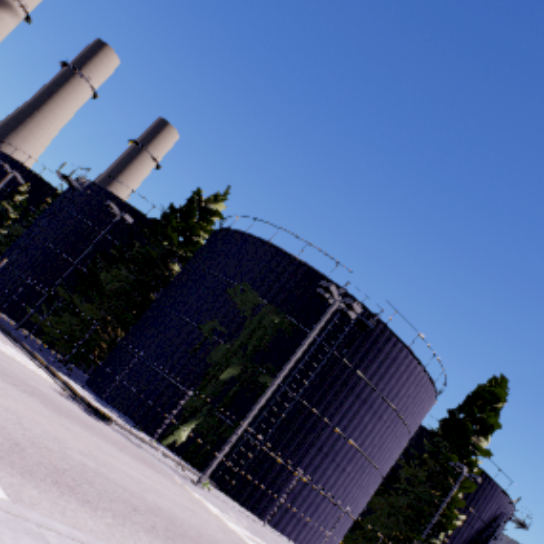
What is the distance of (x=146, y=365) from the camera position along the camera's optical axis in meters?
33.4

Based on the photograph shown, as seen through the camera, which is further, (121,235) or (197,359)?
(121,235)

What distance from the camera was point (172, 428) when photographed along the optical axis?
30.7 metres

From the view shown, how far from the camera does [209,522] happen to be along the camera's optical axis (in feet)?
59.1

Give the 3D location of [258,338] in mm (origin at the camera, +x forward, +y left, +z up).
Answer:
(31976, 579, -3630)

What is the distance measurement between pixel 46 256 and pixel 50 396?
99.2ft

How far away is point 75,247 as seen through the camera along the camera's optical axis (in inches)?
1937

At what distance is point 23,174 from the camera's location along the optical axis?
66.5 m

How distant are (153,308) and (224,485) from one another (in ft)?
40.1

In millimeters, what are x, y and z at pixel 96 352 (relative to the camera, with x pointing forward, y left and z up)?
(41769, 11414, -5571)

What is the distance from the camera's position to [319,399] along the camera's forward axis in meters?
31.5

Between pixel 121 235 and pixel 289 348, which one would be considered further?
pixel 121 235

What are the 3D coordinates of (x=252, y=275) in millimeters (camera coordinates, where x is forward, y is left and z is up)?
(34060, 892, -392)

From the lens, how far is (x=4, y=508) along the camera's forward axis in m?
6.50

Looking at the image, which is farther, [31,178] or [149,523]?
[31,178]

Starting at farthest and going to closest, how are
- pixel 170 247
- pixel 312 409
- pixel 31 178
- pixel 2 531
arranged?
pixel 31 178 > pixel 170 247 > pixel 312 409 > pixel 2 531

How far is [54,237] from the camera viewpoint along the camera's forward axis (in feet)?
165

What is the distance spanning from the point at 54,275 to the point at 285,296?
22.9 meters

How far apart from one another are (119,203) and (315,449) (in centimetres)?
2766

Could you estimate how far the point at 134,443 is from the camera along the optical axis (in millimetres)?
24532

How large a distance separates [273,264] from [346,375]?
7267mm

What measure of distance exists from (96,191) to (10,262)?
8.44 meters

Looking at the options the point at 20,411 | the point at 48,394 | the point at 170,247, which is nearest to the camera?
the point at 20,411
